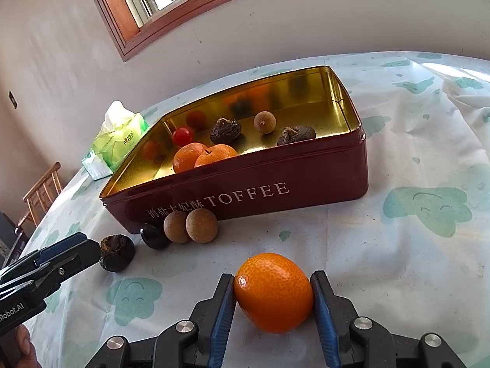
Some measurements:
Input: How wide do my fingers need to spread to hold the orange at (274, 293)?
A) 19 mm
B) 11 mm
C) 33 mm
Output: C)
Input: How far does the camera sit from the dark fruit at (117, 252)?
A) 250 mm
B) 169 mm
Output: B)
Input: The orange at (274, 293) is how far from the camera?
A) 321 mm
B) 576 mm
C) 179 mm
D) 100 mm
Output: D)
